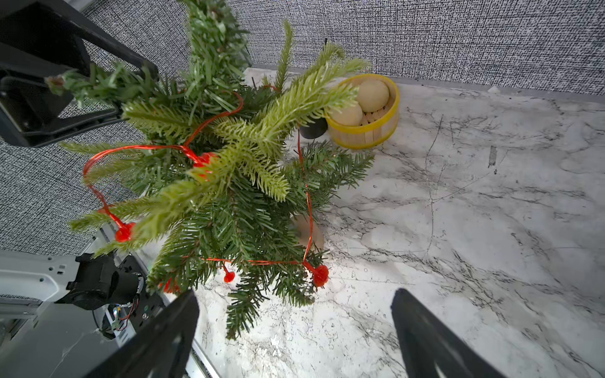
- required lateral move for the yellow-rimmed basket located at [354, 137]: right
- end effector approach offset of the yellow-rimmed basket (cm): 39.6
